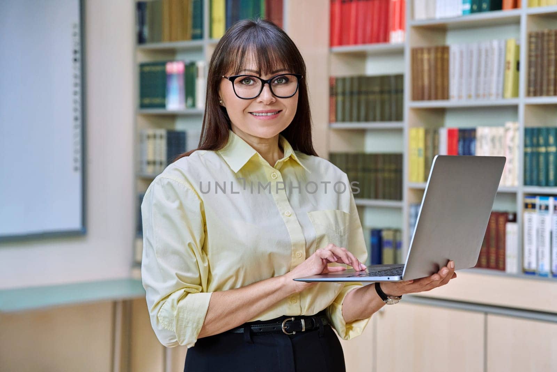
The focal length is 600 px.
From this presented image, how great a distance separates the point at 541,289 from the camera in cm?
263

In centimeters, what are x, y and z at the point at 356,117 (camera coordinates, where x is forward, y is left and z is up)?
(328, -43, 38)

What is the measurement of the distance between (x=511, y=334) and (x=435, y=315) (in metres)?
0.35

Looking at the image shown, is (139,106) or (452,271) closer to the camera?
(452,271)

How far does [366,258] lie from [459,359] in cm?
153

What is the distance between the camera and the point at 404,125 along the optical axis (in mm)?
3043

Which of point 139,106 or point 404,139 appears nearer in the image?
point 404,139

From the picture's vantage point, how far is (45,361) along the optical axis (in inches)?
125

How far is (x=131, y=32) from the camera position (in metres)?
3.66

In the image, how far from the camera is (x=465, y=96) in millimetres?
2900

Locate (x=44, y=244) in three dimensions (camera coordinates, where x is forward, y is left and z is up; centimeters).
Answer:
(319, 125, -31)

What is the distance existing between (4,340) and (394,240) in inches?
81.9

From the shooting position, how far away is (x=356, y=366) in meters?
3.08

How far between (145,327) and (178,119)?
4.41 feet

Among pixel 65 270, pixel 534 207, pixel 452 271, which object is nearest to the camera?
pixel 452 271

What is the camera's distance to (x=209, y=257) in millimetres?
1273

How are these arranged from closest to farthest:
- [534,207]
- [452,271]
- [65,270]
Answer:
[452,271] → [534,207] → [65,270]

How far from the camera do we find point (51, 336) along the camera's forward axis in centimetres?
320

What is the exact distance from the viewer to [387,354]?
9.84 feet

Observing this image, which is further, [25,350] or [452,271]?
[25,350]

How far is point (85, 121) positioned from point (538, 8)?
237 centimetres

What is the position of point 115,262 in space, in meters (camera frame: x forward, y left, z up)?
(3.56, 0.97, -0.45)

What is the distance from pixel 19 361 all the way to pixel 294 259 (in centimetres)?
234
